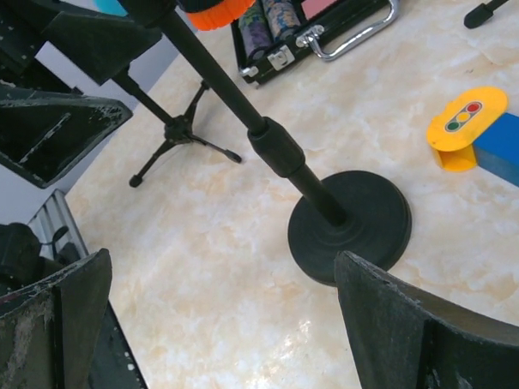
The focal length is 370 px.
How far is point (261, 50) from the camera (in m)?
0.488
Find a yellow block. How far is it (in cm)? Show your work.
Pixel: (471, 113)
Endpoints: (441, 166), (484, 86)
Span in the image = √((484 - 441)² + (166 - 86)²) = 91 px
Actual span ≈ 6.7 cm
Depth = focal length · actual span / span in the image = 370 · 6.7 / 91 = 27.2 cm
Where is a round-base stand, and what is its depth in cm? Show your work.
Pixel: (372, 236)
Endpoints: (289, 243), (408, 207)
Span in the image = √((408 - 289)² + (243 - 207)²) = 124 px
Actual span ≈ 10.6 cm
Depth = focal length · actual span / span in the image = 370 · 10.6 / 124 = 31.6 cm
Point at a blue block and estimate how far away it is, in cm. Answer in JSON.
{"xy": [516, 146], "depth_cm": 25.1}
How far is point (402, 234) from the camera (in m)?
0.291
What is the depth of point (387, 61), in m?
0.402
